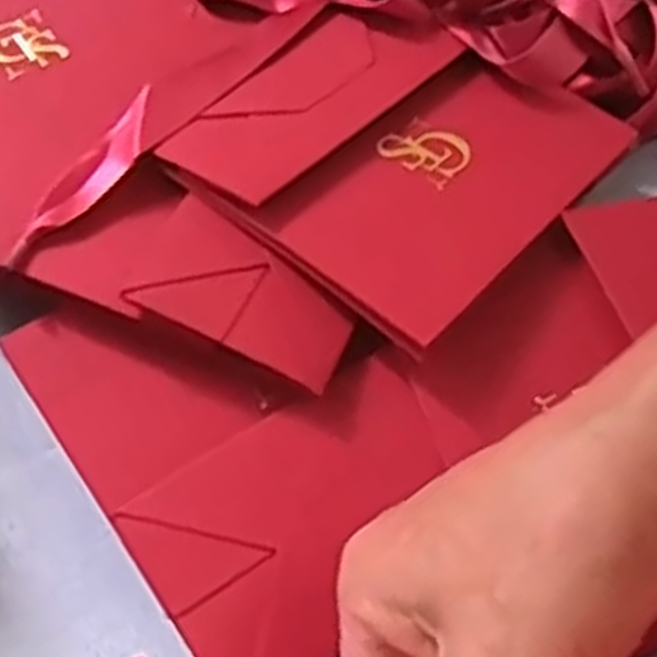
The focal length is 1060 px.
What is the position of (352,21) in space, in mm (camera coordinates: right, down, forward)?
(9, -122, 414)

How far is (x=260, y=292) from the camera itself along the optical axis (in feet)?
1.119

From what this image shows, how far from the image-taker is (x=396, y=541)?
25.1 cm

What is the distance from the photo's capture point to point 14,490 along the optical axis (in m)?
0.347

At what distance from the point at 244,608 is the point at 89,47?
0.229 m

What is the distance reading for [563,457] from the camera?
235mm

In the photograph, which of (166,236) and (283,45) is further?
(283,45)

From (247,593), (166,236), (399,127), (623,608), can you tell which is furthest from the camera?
(399,127)

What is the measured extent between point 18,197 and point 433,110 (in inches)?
5.95

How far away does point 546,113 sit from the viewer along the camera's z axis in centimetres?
39.3

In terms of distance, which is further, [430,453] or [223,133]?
[223,133]

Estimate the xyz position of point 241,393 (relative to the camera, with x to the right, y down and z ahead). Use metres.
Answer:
(-0.028, 0.020, 0.340)

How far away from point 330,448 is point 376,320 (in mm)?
42

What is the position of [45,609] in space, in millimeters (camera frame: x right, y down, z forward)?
(-84, 83, 325)

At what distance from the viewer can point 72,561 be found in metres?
0.333

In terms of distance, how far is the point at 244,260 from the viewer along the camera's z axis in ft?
1.133

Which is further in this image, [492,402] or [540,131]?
[540,131]

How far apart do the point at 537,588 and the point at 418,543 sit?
0.031 meters

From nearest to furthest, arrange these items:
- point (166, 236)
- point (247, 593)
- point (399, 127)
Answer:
point (247, 593), point (166, 236), point (399, 127)

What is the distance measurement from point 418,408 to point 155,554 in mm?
91

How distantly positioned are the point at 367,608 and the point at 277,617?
0.206 ft

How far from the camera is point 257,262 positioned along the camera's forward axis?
34.6cm

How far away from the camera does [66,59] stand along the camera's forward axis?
1.357ft
